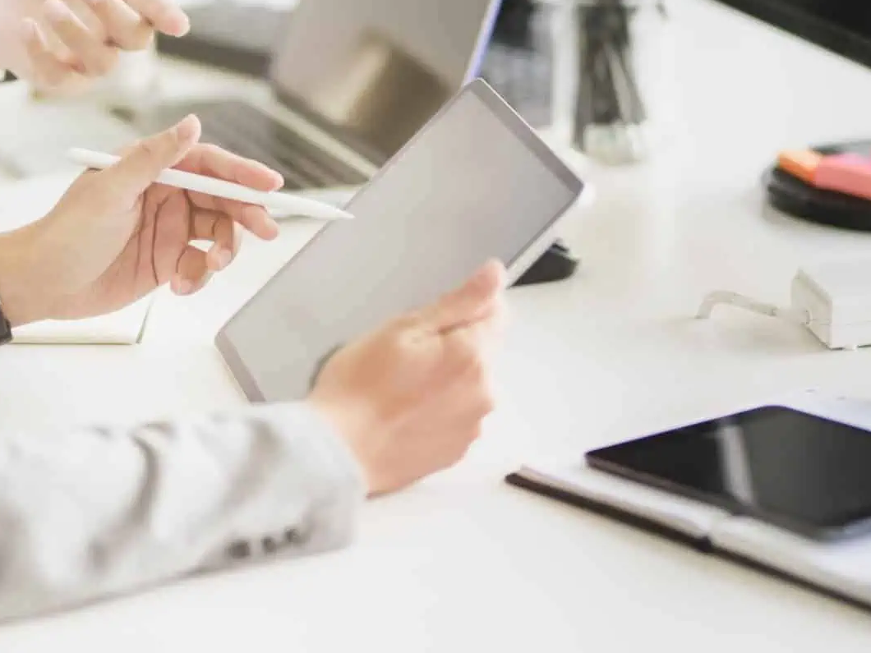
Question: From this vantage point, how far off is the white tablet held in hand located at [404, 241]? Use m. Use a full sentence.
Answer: The white tablet held in hand located at [404, 241] lies at roughly 1.58 m from the camera.

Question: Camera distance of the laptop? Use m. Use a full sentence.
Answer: The camera sees the laptop at a depth of 2.01 m.

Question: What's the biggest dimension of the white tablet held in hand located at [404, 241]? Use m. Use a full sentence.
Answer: Lengthwise, the white tablet held in hand located at [404, 241] comes in at around 0.21 m.

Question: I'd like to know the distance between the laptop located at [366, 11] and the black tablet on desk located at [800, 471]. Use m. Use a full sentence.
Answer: In the real scene, the laptop located at [366, 11] and the black tablet on desk located at [800, 471] are separated by 0.70 m, point to point.

